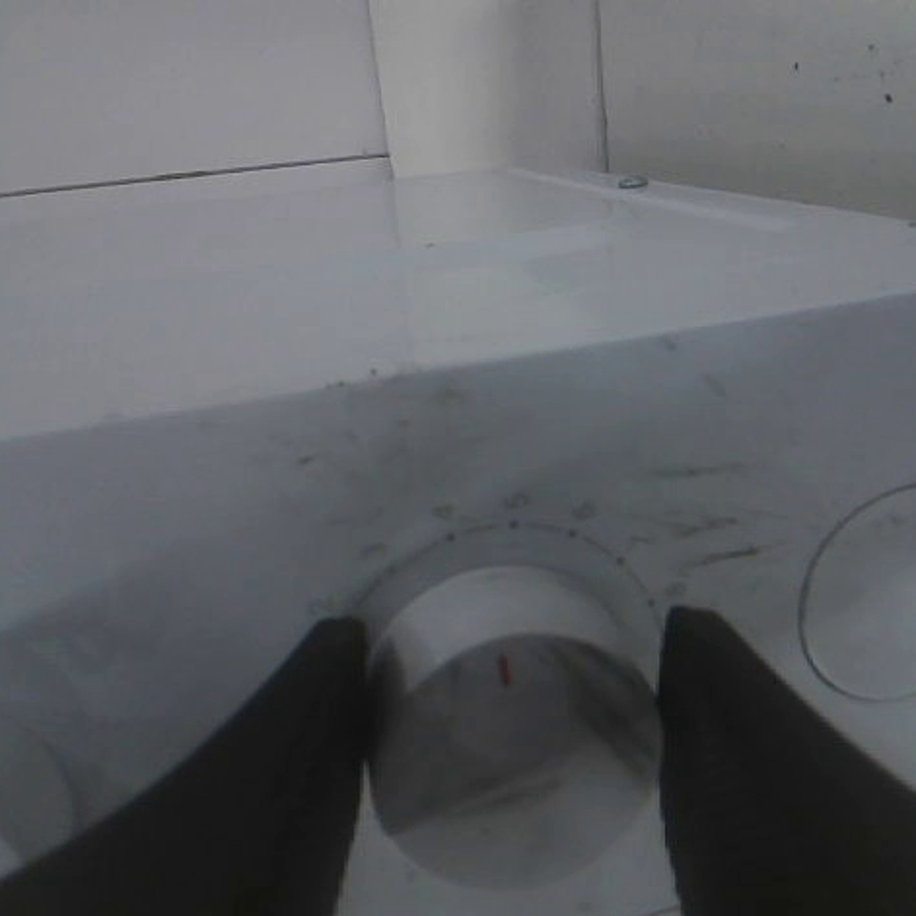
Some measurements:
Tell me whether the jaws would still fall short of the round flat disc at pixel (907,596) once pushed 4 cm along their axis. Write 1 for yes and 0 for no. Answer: 0
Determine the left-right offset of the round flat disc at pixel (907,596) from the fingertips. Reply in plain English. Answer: Relative to the jaws, the side-to-side position of the round flat disc at pixel (907,596) is 0.06 m to the right.
